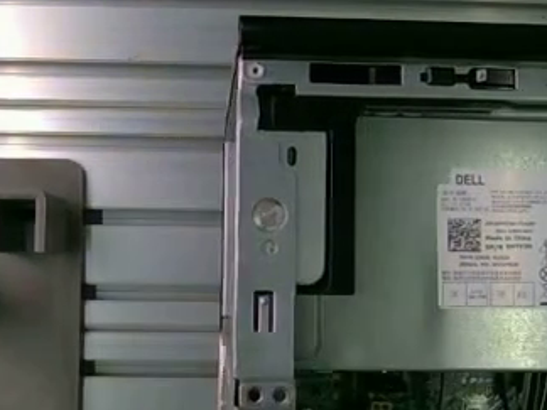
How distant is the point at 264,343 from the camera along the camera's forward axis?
184 mm

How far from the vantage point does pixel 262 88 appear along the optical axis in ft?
0.630

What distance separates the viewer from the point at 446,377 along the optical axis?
346 millimetres

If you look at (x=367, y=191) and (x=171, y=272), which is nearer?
(x=367, y=191)

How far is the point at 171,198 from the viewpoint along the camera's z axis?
0.354 m

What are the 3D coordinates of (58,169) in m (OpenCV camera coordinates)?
(-0.113, -0.019, 0.344)

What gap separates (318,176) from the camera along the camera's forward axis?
19.0cm

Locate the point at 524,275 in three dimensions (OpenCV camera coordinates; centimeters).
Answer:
(7.5, 2.1, 20.7)

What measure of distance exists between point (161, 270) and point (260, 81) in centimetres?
18.2

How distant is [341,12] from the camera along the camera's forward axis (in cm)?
37.1

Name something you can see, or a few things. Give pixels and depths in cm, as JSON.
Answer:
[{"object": "power supply", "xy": [529, 247], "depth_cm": 20.7}]

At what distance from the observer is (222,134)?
359mm

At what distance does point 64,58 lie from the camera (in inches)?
13.93

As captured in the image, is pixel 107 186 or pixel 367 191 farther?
pixel 107 186

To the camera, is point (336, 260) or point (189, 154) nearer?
point (336, 260)

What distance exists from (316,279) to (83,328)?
19.7cm

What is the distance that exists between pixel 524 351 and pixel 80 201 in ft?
0.754

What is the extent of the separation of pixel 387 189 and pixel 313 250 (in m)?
0.033
